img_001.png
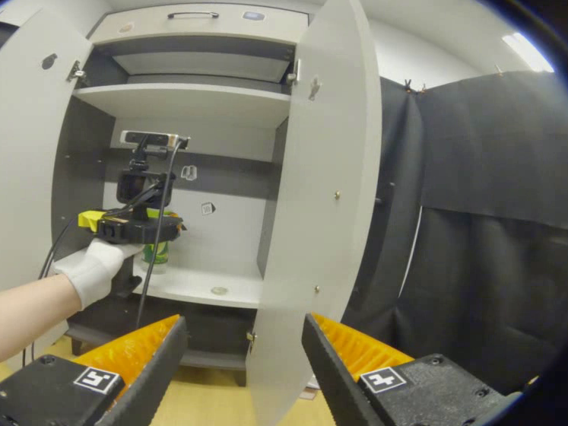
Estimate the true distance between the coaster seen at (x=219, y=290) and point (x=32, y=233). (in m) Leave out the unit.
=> 0.41
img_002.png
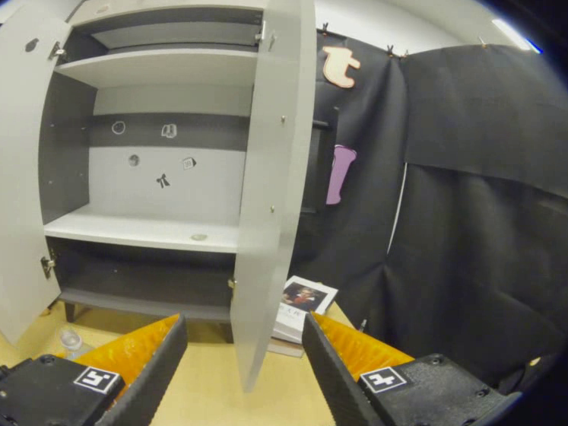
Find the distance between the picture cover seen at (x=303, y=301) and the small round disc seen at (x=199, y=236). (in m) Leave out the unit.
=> 0.40
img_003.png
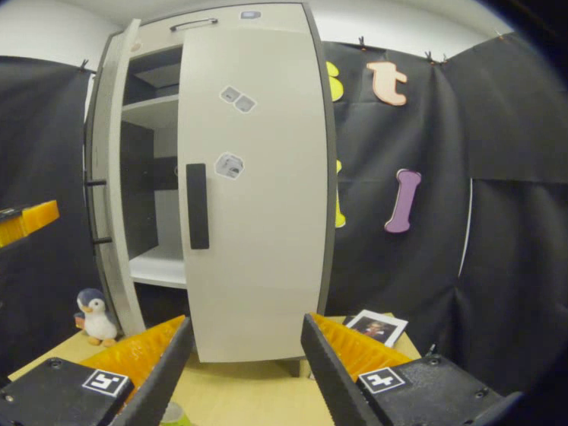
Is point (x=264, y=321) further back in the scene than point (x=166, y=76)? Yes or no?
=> no
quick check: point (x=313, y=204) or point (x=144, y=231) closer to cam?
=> point (x=313, y=204)
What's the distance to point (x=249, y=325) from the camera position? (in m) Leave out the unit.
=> 0.43
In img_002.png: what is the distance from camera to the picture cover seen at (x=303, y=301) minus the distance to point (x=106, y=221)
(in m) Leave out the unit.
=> 0.22
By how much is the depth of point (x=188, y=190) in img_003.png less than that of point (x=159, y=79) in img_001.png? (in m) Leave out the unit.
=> 0.24
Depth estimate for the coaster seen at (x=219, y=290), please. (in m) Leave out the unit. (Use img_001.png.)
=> 0.45
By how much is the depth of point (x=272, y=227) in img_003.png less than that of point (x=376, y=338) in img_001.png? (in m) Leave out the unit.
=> 0.68
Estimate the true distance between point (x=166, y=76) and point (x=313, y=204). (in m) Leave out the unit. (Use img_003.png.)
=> 0.63
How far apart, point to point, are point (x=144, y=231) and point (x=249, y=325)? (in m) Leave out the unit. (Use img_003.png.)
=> 0.44
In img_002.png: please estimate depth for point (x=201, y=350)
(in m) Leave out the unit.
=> 0.50
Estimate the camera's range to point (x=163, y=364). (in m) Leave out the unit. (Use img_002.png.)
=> 0.08
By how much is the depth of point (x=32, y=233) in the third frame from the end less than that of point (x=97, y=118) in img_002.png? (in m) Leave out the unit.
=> 0.24
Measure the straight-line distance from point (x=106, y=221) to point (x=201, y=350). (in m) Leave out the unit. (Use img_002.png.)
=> 0.44
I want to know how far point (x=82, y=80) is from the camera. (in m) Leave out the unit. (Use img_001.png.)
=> 0.32
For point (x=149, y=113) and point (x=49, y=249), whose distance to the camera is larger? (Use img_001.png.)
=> point (x=149, y=113)
